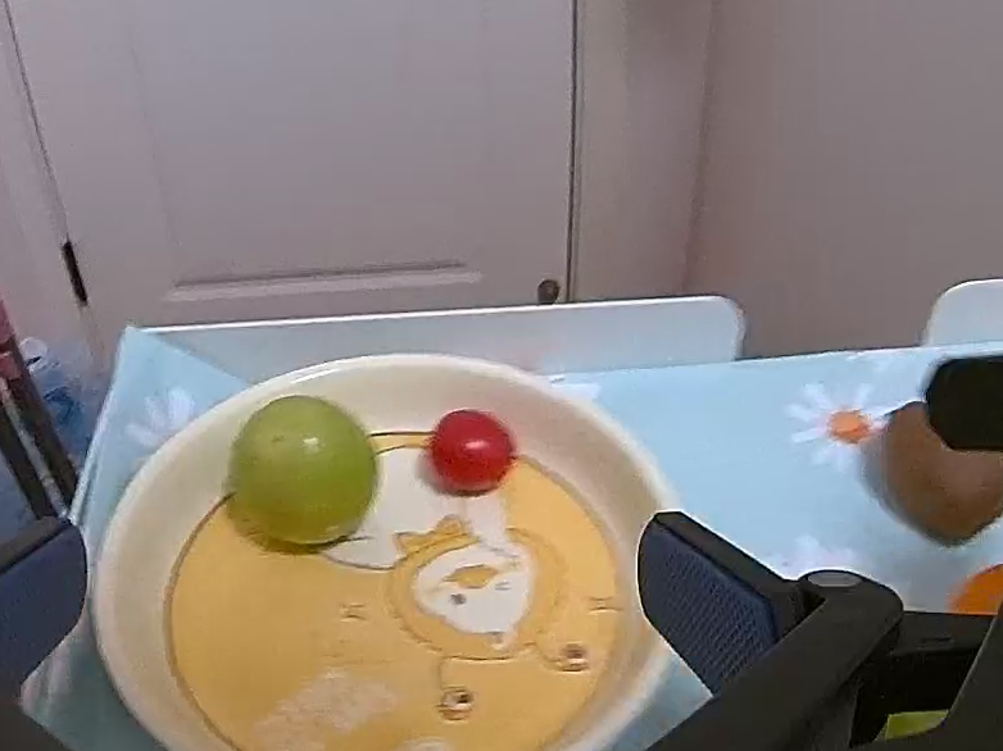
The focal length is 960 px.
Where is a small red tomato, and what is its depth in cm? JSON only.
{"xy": [472, 450], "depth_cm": 35.3}
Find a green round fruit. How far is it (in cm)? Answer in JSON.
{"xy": [303, 470], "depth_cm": 32.5}
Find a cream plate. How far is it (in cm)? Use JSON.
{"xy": [140, 581], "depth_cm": 32.0}
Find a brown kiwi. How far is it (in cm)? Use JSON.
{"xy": [943, 482], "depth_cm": 31.3}
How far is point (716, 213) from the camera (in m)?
1.277
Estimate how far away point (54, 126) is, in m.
1.293
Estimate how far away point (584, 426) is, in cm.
35.3
